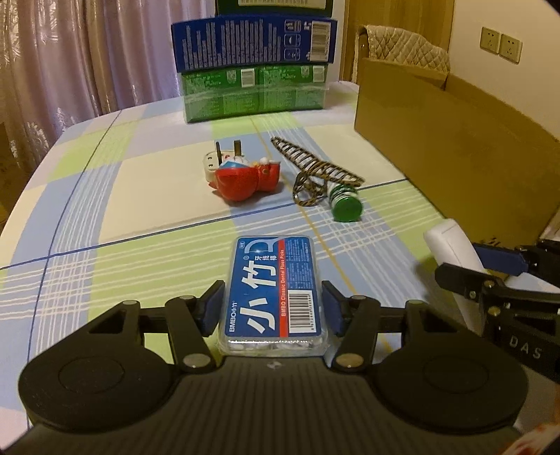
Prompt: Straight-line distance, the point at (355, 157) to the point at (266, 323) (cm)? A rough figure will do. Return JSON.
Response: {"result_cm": 29}

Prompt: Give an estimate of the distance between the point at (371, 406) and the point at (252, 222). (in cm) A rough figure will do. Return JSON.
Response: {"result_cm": 22}

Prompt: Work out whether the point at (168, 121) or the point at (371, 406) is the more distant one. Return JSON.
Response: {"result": "point at (168, 121)"}

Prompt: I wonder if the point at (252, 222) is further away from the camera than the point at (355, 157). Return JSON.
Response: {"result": false}

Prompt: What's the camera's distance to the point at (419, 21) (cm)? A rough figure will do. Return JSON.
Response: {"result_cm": 57}

